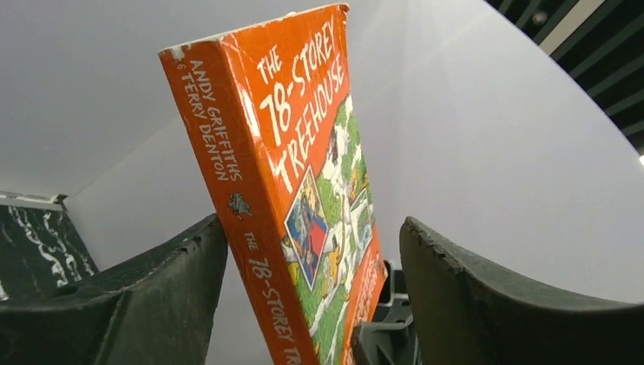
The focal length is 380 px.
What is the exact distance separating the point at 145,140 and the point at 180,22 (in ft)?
1.03

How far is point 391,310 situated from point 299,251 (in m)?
0.19

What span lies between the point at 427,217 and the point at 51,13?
0.67 metres

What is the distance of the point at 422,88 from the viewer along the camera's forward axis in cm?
75.7

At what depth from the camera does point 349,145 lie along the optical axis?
0.24 meters

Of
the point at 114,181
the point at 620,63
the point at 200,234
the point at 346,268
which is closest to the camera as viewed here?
the point at 200,234

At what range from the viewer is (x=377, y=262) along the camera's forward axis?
0.963ft

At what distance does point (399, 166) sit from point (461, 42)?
0.951 ft

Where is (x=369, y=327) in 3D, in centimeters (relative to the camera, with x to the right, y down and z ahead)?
(2.8, 8.6, 22.3)

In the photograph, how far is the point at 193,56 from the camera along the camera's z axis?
10.5 cm

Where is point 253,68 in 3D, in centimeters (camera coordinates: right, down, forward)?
(-2.2, -3.7, 12.0)

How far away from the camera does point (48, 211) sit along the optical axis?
73.9 cm

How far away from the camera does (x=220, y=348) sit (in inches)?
28.97

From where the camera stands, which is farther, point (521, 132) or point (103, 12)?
point (521, 132)

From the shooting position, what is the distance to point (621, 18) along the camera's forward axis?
1267 mm

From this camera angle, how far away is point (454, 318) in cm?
9.1

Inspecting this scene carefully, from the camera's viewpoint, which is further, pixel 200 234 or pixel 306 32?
pixel 306 32

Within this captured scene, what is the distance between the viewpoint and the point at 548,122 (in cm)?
71.1

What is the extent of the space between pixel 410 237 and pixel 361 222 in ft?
0.40

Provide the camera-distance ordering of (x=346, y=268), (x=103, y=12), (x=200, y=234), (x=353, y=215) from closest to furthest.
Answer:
(x=200, y=234) < (x=346, y=268) < (x=353, y=215) < (x=103, y=12)

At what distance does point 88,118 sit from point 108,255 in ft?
1.00

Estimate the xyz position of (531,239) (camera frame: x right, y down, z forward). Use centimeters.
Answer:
(37.9, 10.3, 67.7)

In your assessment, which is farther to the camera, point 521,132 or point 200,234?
point 521,132
